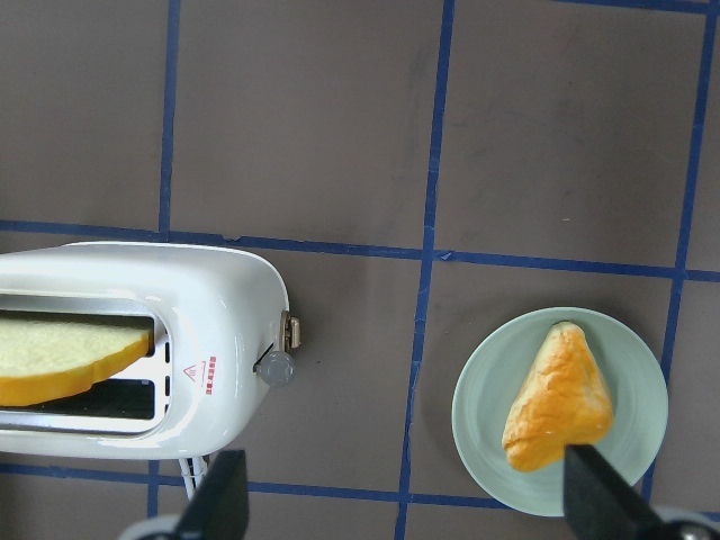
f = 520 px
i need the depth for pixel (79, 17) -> about 45.9 cm
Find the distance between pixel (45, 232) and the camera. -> about 48.0 cm
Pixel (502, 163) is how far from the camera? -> about 47.4 cm
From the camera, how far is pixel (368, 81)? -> about 46.6 cm
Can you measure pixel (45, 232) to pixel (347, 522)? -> about 39.9 cm
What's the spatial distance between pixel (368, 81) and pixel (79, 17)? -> about 26.3 cm
